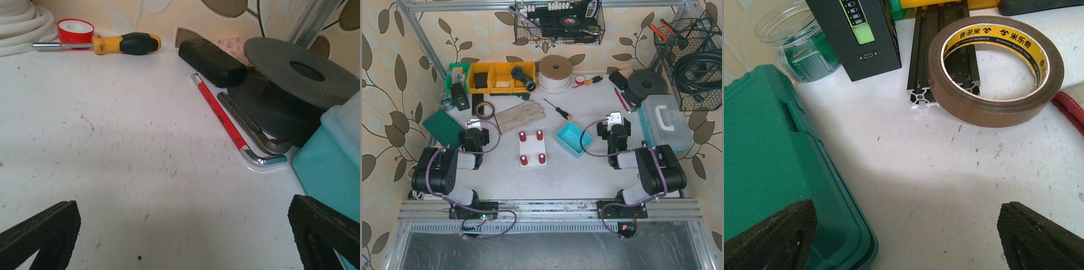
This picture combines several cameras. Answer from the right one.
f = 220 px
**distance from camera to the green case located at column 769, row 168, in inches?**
5.3 inches

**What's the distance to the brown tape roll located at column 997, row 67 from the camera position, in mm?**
201 millimeters

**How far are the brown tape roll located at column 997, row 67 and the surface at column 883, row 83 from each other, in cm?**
11.1 centimeters

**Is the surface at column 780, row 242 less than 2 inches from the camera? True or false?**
False

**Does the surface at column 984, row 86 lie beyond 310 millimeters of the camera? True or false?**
False

